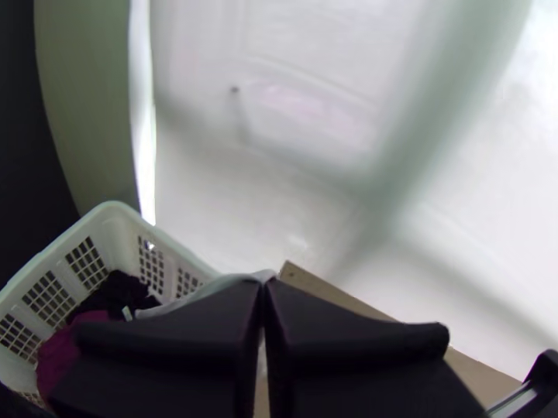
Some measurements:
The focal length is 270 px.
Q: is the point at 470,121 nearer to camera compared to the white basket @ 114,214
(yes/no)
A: yes
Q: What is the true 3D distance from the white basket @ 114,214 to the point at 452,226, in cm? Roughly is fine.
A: Close to 69 centimetres.
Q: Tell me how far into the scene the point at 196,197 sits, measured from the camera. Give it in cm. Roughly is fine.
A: Roughly 62 centimetres from the viewpoint.
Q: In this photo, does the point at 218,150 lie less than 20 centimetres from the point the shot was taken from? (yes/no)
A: no
